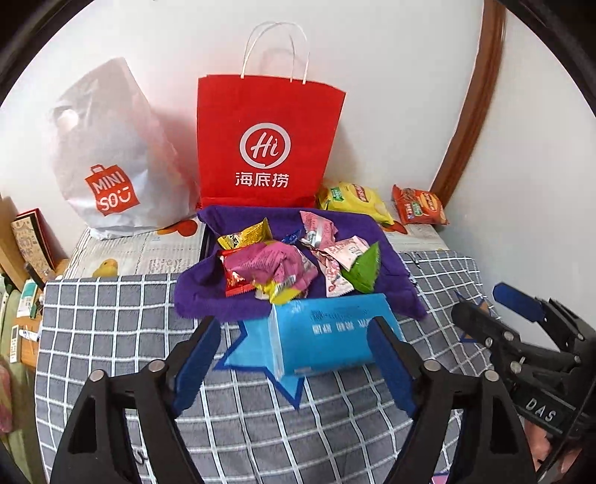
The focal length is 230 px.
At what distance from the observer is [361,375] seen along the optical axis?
0.882ft

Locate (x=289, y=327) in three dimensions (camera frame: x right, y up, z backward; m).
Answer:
(-0.005, -0.075, -0.243)

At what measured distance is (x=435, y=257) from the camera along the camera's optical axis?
464mm

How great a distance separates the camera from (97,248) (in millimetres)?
323

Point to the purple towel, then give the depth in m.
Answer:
(209, 294), 0.278 m

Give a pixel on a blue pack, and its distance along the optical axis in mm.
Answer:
(324, 335), 241 mm

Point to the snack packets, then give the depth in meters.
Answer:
[298, 261], 0.288 meters

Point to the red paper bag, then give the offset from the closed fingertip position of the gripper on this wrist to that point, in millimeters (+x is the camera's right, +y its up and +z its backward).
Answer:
[268, 149], offset (-42, 218, -220)

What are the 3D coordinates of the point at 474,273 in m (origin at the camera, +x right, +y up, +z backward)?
(0.490, -0.040, -0.481)

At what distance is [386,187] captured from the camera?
2.000 feet

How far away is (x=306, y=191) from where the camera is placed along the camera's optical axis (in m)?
0.424

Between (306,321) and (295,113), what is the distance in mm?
304

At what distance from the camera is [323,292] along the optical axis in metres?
0.344

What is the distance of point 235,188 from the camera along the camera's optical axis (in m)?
0.396

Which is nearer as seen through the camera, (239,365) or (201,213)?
(239,365)

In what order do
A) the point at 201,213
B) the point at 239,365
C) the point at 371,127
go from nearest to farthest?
the point at 239,365, the point at 201,213, the point at 371,127

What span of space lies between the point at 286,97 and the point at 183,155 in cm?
25.8

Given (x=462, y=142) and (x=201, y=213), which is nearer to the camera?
(x=201, y=213)

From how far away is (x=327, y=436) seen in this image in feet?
0.674

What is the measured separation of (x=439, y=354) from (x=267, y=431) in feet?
0.948

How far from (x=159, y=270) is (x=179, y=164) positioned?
0.642ft
